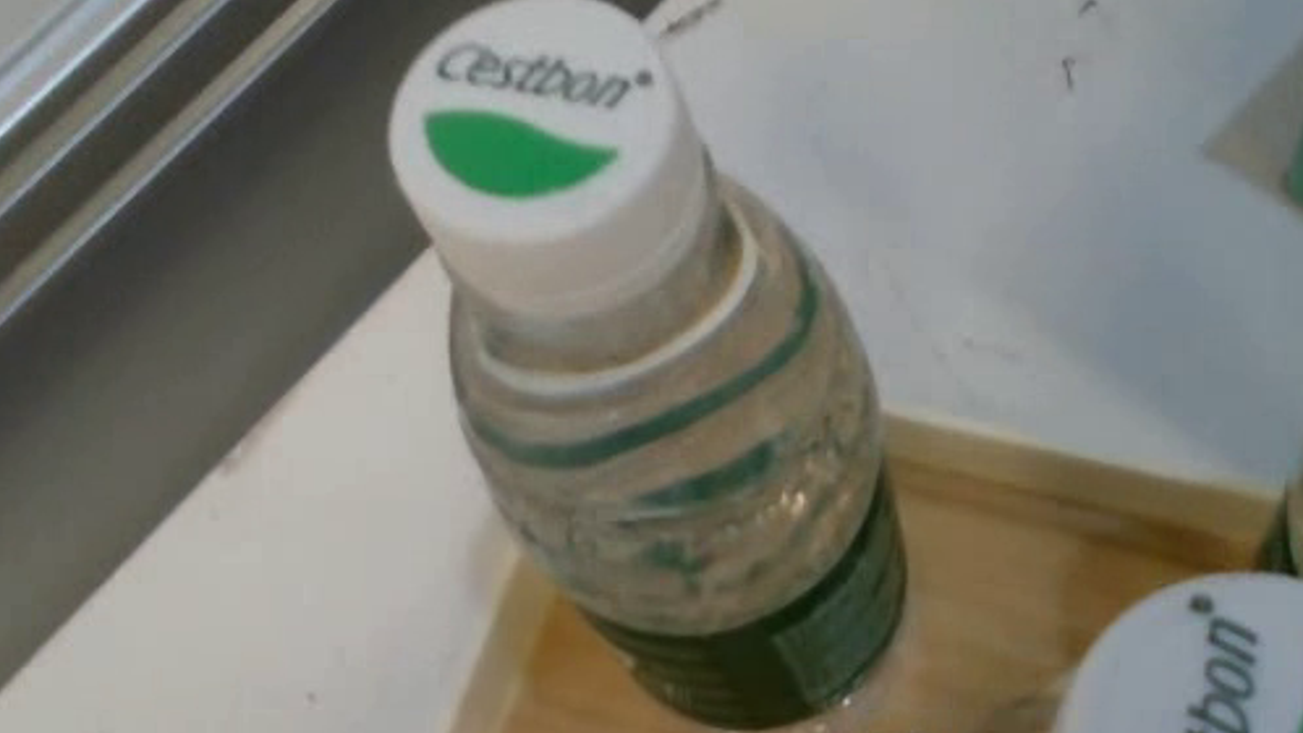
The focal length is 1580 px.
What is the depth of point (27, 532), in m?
0.568
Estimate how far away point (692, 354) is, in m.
0.198
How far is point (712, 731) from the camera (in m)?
0.324
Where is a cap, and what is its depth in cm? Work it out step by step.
Pixel: (545, 142)
Opposite edges: (475, 11), (619, 299)
Size in pixels = sqrt((619 - 475)**2 + (299 - 11)**2) = 322 px
Real size ~ 3.6 cm
Distance from the camera = focal length * real size / size in pixels = 1580 * 3.6 / 322 = 17.7 cm
